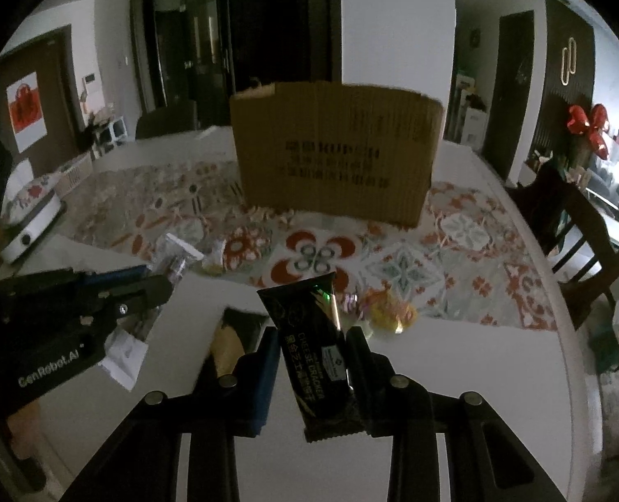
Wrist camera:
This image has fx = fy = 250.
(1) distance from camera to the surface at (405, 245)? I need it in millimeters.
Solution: Estimated at 270 millimeters.
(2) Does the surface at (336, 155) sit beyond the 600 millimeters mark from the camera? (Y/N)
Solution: N
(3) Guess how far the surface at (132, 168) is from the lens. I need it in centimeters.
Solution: Approximately 55.7 centimeters.
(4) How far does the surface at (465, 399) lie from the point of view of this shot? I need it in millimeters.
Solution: Looks like 61 millimeters.
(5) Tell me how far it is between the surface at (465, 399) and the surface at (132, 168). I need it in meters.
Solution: Approximately 0.792 meters.
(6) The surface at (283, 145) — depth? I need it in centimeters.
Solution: That's 26.3 centimeters.
